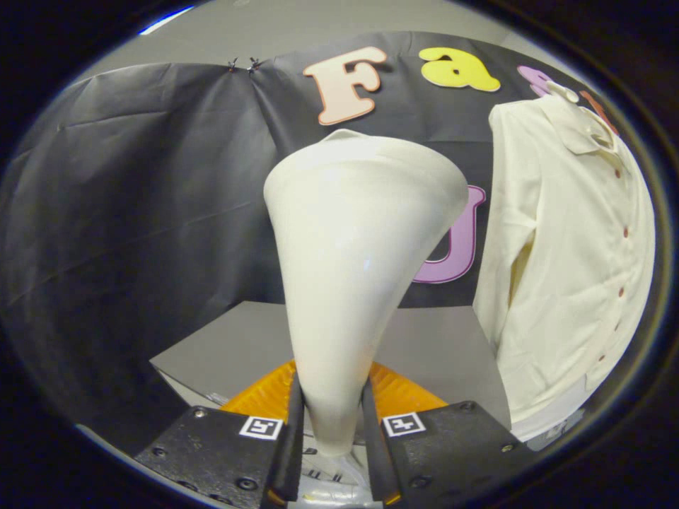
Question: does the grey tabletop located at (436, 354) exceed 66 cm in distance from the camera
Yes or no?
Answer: no

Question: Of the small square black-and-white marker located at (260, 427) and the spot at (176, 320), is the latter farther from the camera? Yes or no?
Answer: yes

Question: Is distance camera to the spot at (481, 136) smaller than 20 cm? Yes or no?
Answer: no

